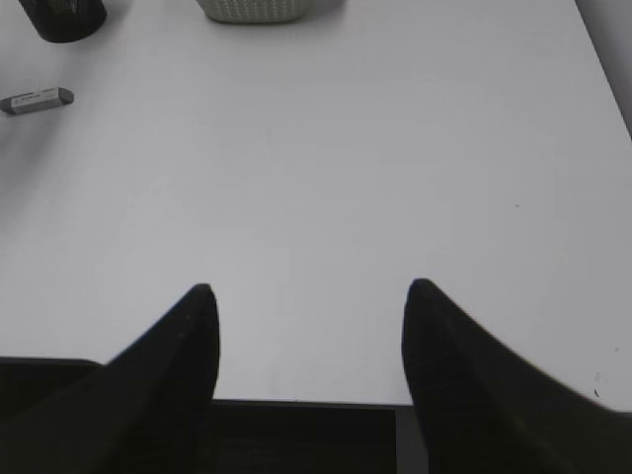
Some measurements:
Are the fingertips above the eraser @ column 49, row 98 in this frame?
no
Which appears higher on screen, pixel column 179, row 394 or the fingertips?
the fingertips
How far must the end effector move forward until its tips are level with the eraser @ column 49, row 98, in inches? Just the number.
14.8
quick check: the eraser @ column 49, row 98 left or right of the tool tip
left
